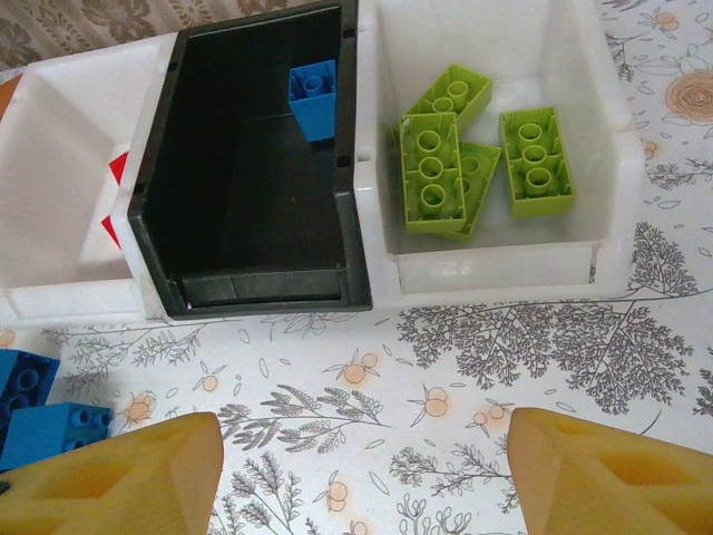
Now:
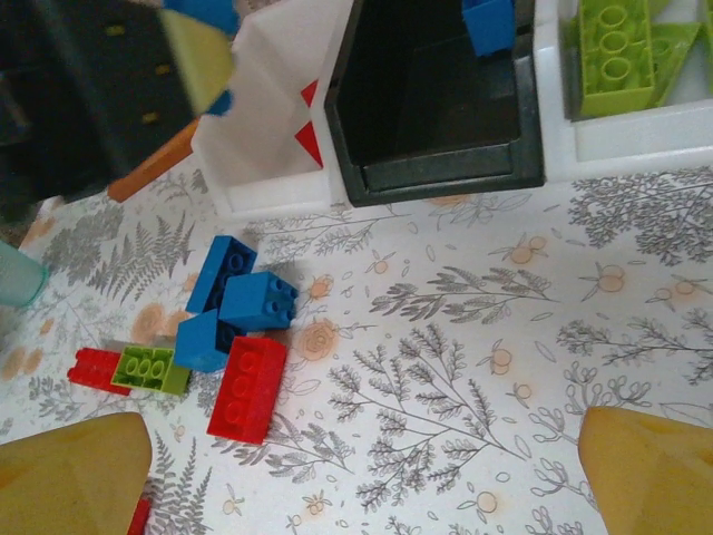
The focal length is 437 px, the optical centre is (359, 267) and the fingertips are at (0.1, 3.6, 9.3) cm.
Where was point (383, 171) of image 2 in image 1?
[204, 286]
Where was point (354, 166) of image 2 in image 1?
[170, 281]
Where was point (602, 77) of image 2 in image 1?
[421, 203]
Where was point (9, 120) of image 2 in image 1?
out of view
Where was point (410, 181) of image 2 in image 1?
[235, 298]
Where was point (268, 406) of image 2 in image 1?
out of view
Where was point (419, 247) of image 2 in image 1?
[251, 361]
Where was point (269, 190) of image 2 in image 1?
[66, 296]
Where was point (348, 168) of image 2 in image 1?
[162, 282]
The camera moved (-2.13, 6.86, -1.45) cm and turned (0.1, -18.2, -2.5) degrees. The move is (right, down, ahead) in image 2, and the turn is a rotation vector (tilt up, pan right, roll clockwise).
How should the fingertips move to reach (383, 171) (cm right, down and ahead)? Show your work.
Match in image 1: (204, 286)
Lens distortion: small
Corrected for the turn = (204, 286) rotated by (-0.1, 18.2, 2.5) degrees = (348, 282)
Disparity in y = 282 - 171 = 111 px
Pixels from centre = 282 - 267 = 15 px
Depth = (focal length × move down - pixels from centre × move ahead) / disparity = (437 × 6.86 - 15 × (-1.45)) / 111 = (2997.82 - (-21.75)) / 111 = 3019.57 / 111 = 27.2 cm
Right of the camera = (x - centre x) × depth / focal length = (383 - 359) × 27.2 / 437 = 1.5 cm
Down from the camera = (y - centre y) × depth / focal length = (171 - 267) × 27.2 / 437 = -6.0 cm
Offset = (right, down, depth) - fingertips = (1.5, -6.0, 27.2) - (0.1, 3.6, 9.3) = (1.4, -9.6, 17.9) cm
Would the fingertips close on that exact spot? no
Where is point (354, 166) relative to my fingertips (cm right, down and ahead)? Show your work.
Match in image 1: (170, 281)
Lens distortion: small
Corrected for the turn = (170, 281) rotated by (-0.1, 18.2, 2.5) degrees = (319, 276)
Disparity in y = 276 - 166 = 110 px
Pixels from centre = 276 - 267 = 9 px
Depth = (focal length × move down - pixels from centre × move ahead) / disparity = (437 × 6.86 - 9 × (-1.45)) / 110 = (2997.82 - (-13.05)) / 110 = 3010.87 / 110 = 27.4 cm
Right of the camera = (x - centre x) × depth / focal length = (354 - 359) × 27.4 / 437 = -0.3 cm
Down from the camera = (y - centre y) × depth / focal length = (166 - 267) × 27.4 / 437 = -6.3 cm
Offset = (right, down, depth) - fingertips = (-0.3, -6.3, 27.4) - (0.1, 3.6, 9.3) = (-0.4, -9.9, 18.1) cm
Would the fingertips close on that exact spot? no
